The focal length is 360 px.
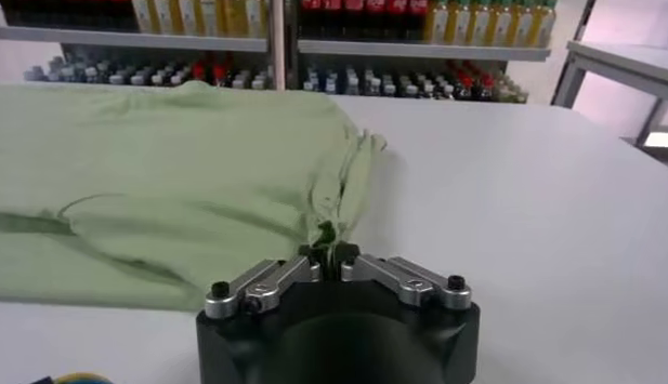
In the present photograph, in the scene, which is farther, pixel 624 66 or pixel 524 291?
pixel 624 66

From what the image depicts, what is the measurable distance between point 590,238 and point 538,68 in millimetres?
1552

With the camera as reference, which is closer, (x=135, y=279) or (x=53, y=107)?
(x=135, y=279)

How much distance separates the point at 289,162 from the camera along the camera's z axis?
327mm

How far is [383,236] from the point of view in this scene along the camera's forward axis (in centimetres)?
26.9

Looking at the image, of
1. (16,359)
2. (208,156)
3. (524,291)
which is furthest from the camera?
(208,156)

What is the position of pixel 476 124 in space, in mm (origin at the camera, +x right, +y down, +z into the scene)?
(178, -83, 443)

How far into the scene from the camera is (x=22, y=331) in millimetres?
189

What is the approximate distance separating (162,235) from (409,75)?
1418mm

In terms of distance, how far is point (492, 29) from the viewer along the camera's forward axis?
1.21m

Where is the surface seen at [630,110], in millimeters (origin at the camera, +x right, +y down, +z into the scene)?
(1682, -460, 1995)

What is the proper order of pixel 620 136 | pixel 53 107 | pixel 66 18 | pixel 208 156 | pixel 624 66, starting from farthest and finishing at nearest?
1. pixel 620 136
2. pixel 66 18
3. pixel 624 66
4. pixel 53 107
5. pixel 208 156

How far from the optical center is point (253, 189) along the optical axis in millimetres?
288

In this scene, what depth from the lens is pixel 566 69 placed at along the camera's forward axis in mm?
1156

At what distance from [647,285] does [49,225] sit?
41.0cm

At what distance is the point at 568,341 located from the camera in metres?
0.19

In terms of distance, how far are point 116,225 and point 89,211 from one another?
0.074 feet

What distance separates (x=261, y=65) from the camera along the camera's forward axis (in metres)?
1.44

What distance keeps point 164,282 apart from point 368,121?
0.959 feet

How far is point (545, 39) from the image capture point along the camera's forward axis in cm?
123.0

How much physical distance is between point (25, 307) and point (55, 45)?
6.229 feet

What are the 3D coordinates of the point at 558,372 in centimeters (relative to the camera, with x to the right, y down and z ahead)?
(11.2, 9.1, 17.6)

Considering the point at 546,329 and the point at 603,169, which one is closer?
the point at 546,329
